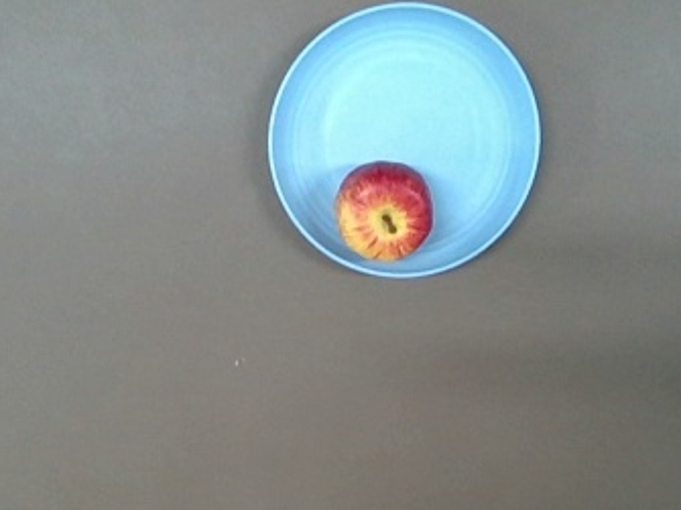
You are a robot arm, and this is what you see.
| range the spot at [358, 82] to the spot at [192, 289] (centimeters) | 20.7 |
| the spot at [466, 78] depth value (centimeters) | 59.5 |
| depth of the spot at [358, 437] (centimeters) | 64.3 |
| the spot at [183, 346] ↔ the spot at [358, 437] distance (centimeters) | 16.2 |
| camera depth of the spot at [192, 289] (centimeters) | 62.9 |
